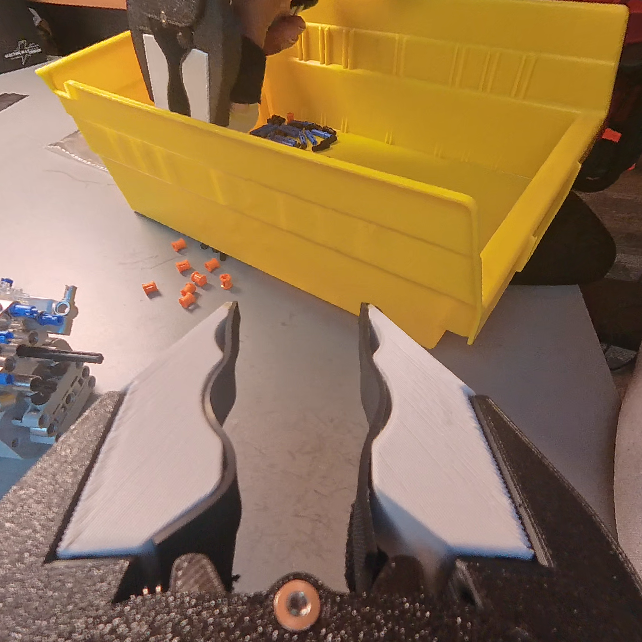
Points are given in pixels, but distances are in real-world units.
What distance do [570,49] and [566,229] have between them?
0.356 feet

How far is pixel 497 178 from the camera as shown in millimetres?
323

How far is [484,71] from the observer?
299 millimetres

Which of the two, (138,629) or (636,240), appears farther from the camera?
(636,240)

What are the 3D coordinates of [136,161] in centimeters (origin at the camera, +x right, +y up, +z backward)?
(-11.8, 10.0, -25.9)

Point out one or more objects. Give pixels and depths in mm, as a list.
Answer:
- yellow bin (344, 225): 187 mm

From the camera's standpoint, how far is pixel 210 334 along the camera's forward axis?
114 mm

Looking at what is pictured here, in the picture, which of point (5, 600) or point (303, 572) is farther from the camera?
point (303, 572)

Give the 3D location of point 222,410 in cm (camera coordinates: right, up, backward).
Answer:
(-2.6, -2.4, -10.2)

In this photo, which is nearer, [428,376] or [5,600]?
[5,600]

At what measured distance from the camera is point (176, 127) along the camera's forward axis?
0.208m

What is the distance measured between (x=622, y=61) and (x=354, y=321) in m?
0.839

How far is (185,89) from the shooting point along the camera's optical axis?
265 mm

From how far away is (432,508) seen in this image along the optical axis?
2.64 inches

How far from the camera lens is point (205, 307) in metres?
0.258

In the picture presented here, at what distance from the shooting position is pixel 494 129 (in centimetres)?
31.5

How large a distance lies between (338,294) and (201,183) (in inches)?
3.96

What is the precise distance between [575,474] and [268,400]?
154 millimetres
